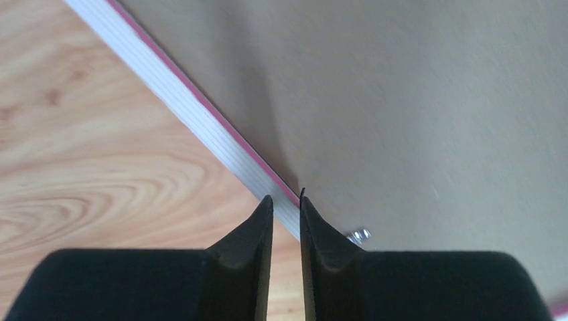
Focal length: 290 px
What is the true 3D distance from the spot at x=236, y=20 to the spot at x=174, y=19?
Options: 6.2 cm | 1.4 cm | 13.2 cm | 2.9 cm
2.9 cm
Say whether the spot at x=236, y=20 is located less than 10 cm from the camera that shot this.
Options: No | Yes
No
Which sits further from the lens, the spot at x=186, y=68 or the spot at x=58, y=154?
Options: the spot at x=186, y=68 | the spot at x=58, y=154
the spot at x=58, y=154
